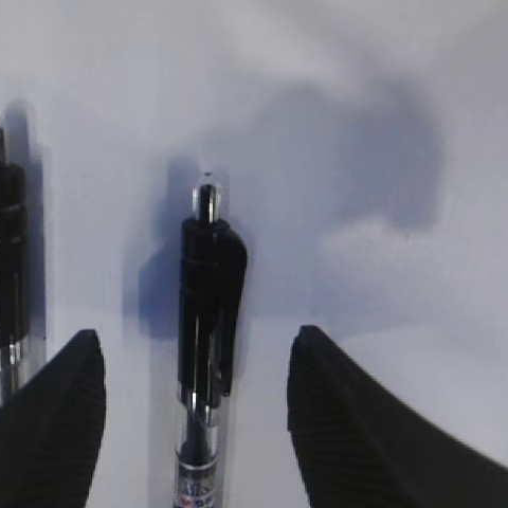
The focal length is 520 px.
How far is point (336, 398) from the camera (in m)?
0.088
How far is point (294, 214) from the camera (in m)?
0.126
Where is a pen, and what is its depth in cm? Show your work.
Location: (213, 251)
Opposite edges: (178, 339), (234, 342)
Apparent size = sqrt((234 - 178)^2 + (342 - 339)^2) = 56 px
True size ≈ 1.4 cm
Depth = focal length * true size / apparent size = 520 * 1.4 / 56 = 13.0 cm
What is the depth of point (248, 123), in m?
0.118
